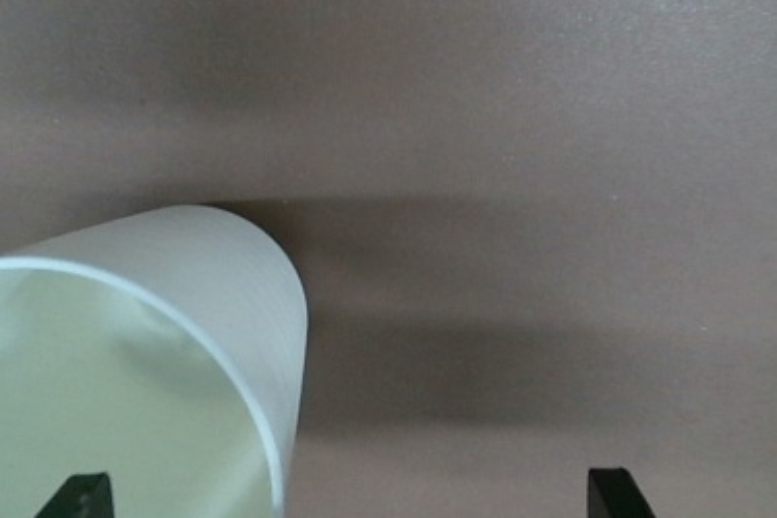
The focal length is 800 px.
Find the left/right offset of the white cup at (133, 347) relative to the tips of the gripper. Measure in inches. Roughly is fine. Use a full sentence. The lateral offset of the white cup at (133, 347) from the gripper fingertips is 2 in left.
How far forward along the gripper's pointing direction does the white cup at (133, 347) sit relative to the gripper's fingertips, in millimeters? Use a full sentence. Along where the gripper points, the separation between its tips and the white cup at (133, 347) is 47 mm.
